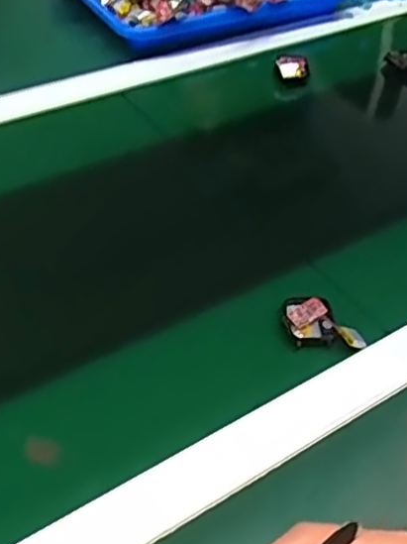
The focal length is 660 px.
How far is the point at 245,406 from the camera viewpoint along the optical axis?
445 millimetres

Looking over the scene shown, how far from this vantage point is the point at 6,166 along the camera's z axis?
76.3cm

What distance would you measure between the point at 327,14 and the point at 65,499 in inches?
28.97

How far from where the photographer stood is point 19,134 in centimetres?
74.9

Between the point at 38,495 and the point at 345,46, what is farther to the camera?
the point at 345,46

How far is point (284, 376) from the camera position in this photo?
18.24 inches

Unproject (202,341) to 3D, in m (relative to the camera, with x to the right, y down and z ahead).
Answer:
(-0.001, 0.052, 0.485)

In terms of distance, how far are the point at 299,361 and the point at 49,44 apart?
52.2 cm

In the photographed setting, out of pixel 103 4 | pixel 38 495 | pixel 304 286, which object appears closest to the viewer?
pixel 38 495

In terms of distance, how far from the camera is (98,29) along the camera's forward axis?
82.4 centimetres

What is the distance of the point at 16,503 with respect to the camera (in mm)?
384

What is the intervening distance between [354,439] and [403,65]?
0.54 meters

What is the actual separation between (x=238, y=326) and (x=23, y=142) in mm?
390

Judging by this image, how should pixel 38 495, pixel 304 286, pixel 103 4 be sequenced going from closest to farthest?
pixel 38 495
pixel 304 286
pixel 103 4

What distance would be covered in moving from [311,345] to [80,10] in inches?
21.88

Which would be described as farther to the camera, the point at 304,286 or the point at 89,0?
the point at 89,0

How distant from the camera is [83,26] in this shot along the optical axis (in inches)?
32.56

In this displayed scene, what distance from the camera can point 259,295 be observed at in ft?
1.69

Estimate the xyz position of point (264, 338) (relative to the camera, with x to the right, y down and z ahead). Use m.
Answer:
(0.045, 0.049, 0.484)

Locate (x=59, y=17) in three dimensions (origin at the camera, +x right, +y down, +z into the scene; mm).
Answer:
(-169, -297, 829)

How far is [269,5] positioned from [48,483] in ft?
2.07

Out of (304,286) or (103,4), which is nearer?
(304,286)

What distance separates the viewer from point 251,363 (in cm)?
46.9
